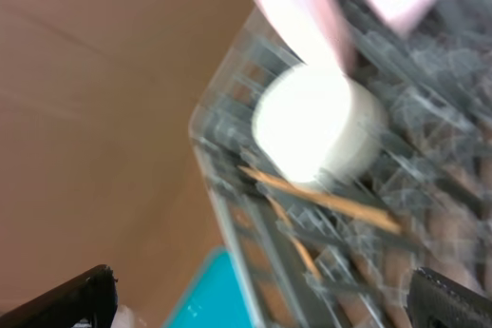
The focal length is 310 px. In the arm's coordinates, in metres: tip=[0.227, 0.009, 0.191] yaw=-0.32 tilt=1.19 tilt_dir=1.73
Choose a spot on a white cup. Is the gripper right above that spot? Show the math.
White cup: at (319, 115)
Where the gripper would land: (482, 320)
Offset right in the picture: about -0.046 m
Offset up in the picture: about 0.153 m
Picture right, in the arm's axes = (cos(yaw), sin(yaw)) = (cos(-0.32), sin(-0.32)) = (0.949, -0.315)
Picture up, in the arm's axes = (-sin(yaw), cos(yaw)) = (0.315, 0.949)
Move = offset right * picture right + offset up * picture up = -0.046 * (0.949, -0.315) + 0.153 * (0.315, 0.949) = (0.005, 0.160) m
New position = tip + move = (0.227, 0.009) + (0.005, 0.160) = (0.232, 0.169) m
Length of the move = sqrt(0.005^2 + 0.160^2) = 0.160 m
Lined up (within 0.02 m)? 0.160 >= 0.02, so no
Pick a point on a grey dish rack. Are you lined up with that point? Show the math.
Grey dish rack: at (461, 80)
Where the gripper would land: (482, 320)
Offset right in the picture: about 0.045 m, after correcting for the viewing angle (in raw pixels, the point is left of the landing spot)
Offset up in the picture: about 0.178 m
Picture right, in the arm's axes = (cos(yaw), sin(yaw)) = (cos(-0.32), sin(-0.32)) = (0.949, -0.315)
Picture up, in the arm's axes = (-sin(yaw), cos(yaw)) = (0.315, 0.949)
Move = offset right * picture right + offset up * picture up = 0.045 * (0.949, -0.315) + 0.178 * (0.315, 0.949) = (0.099, 0.155) m
New position = tip + move = (0.227, 0.009) + (0.099, 0.155) = (0.326, 0.164) m
Length of the move = sqrt(0.099^2 + 0.155^2) = 0.184 m
Lined up (within 0.02 m)? 0.184 >= 0.02, so no
